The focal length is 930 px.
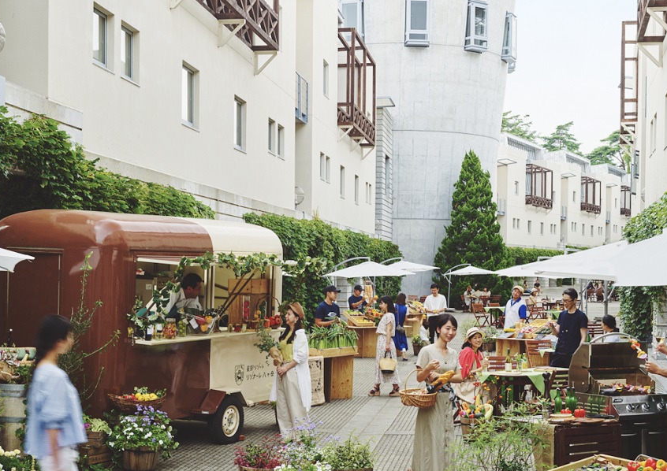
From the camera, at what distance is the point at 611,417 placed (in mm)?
9256

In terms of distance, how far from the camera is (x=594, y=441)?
8.80 metres

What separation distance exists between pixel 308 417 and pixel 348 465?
3.08 m

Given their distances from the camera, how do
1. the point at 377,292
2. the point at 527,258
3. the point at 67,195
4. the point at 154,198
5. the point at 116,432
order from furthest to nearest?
the point at 527,258, the point at 377,292, the point at 154,198, the point at 67,195, the point at 116,432

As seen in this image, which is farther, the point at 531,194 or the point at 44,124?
the point at 531,194

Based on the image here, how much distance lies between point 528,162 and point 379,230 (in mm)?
32120

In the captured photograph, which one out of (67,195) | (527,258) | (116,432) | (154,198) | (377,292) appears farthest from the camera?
(527,258)

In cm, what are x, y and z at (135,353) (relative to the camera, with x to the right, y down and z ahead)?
(-251, 149, 1169)

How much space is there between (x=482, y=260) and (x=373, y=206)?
8.21 meters

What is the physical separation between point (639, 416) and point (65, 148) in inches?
330

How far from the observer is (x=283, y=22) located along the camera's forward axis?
94.3 ft

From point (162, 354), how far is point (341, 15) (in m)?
40.1

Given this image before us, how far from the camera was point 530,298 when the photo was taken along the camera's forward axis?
37092mm

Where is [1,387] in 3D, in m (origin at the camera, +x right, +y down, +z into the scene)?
(-3.61, 1.66, 10.05)

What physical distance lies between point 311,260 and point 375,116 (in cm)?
2970

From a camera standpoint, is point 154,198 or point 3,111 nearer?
point 3,111

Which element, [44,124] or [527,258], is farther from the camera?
[527,258]

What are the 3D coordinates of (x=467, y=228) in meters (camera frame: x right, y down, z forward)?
(7.28, -0.36, 50.76)

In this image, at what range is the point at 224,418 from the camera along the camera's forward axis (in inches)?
515

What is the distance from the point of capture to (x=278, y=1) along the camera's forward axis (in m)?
25.3

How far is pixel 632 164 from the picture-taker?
41063 mm

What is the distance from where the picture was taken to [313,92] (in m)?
33.1

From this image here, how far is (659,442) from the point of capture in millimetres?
9498
